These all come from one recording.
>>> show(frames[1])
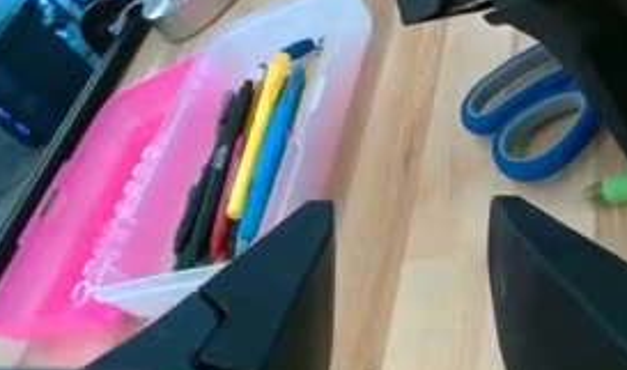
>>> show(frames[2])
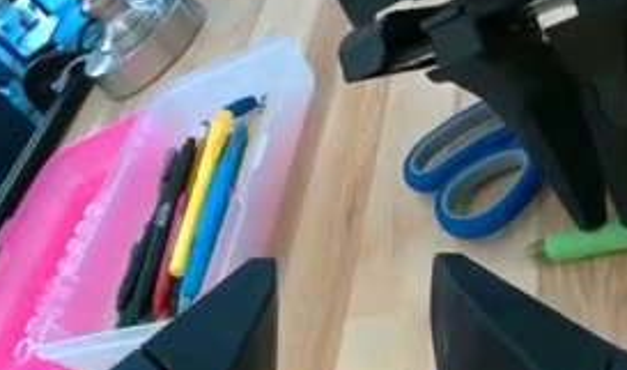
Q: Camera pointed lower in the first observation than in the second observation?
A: Yes
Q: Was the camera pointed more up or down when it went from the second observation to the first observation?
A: Down
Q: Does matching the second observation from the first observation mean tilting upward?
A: Yes
